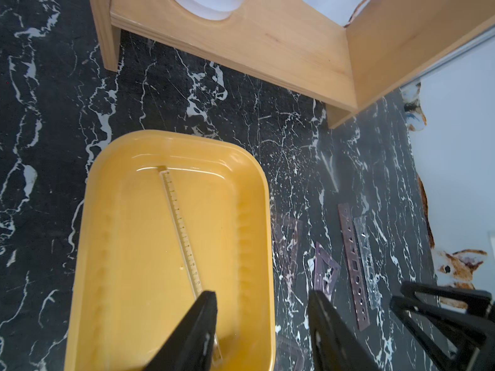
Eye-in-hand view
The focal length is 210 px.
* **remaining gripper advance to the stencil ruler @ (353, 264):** 8.6 inches.
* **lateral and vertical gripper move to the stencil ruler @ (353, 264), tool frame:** Right by 6.5 inches, down by 8.3 inches.
